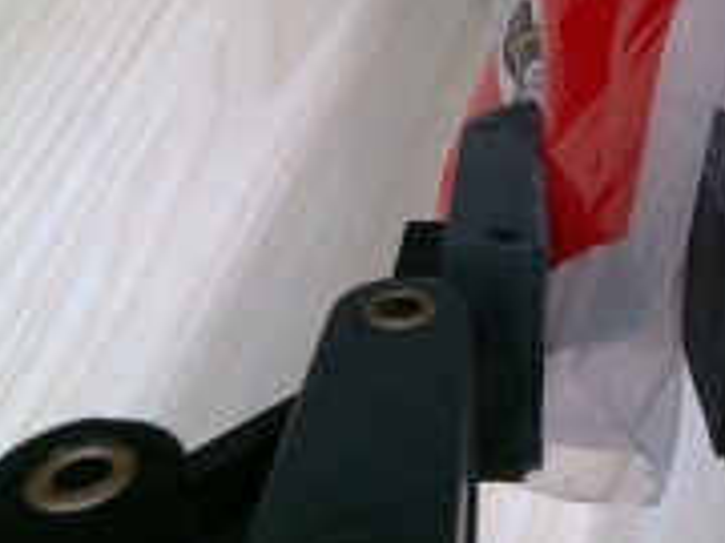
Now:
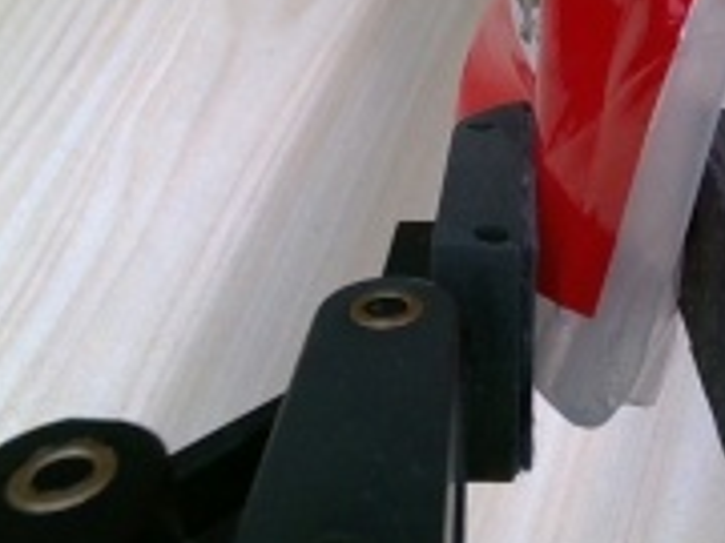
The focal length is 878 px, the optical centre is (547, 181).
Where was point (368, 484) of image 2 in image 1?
on the gripper
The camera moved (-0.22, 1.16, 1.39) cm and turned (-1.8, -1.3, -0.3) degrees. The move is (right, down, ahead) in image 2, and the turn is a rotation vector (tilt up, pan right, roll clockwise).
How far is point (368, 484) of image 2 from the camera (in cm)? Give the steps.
Match in image 1: it moves with the camera, so can't triangulate
Depth by eye ≈ 5.8 cm
